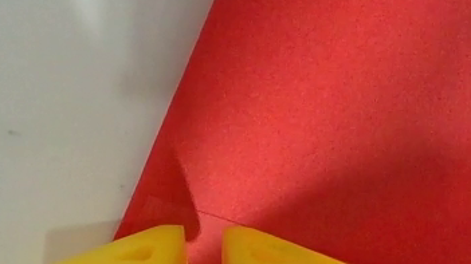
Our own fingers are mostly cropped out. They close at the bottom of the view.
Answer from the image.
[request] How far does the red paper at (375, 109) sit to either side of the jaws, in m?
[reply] right: 0.034
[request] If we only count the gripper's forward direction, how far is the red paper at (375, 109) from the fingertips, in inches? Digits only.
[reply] 0.9
